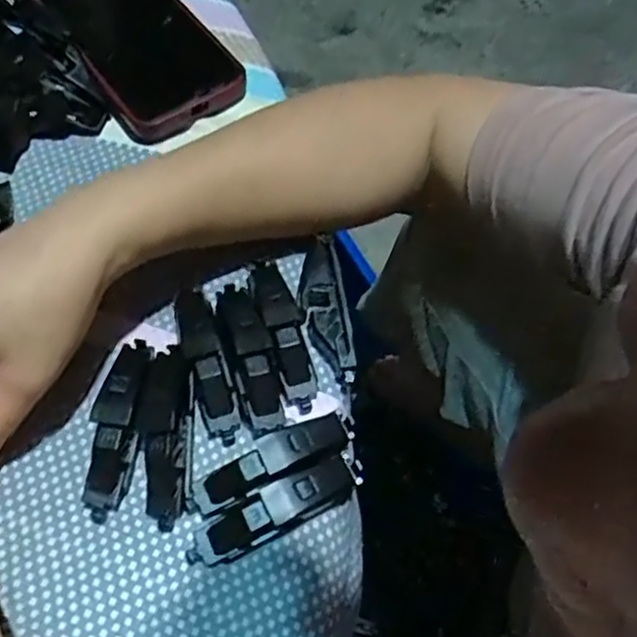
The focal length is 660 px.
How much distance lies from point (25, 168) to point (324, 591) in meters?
0.282

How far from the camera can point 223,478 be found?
0.287 m

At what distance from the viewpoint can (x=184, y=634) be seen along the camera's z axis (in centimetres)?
27.6

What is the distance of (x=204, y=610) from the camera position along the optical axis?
280mm

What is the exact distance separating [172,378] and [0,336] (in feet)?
0.262

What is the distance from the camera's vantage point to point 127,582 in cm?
28.5

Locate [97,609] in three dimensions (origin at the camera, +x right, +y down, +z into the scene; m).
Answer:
(-0.092, 0.121, 0.280)

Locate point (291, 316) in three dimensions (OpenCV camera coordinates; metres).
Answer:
(-0.013, -0.001, 0.314)

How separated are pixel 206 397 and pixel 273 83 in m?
0.212

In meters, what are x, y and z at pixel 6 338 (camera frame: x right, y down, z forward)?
(-0.119, 0.008, 0.255)

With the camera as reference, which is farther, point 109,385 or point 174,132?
point 174,132

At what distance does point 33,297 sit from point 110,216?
0.165 feet

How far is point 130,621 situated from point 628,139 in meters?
0.291

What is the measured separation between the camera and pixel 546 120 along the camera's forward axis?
1.011 feet

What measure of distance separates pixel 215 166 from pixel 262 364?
9.9 cm

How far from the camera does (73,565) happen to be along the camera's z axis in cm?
28.8

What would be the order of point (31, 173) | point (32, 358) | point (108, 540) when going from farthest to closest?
1. point (31, 173)
2. point (108, 540)
3. point (32, 358)

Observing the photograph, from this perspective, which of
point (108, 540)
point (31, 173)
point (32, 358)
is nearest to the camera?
point (32, 358)

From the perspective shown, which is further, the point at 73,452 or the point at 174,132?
the point at 174,132

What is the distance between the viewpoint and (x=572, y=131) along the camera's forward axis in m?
0.298

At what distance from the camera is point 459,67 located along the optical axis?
1.741m

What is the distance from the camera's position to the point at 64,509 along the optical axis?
0.298m

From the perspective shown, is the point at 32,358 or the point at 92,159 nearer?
the point at 32,358
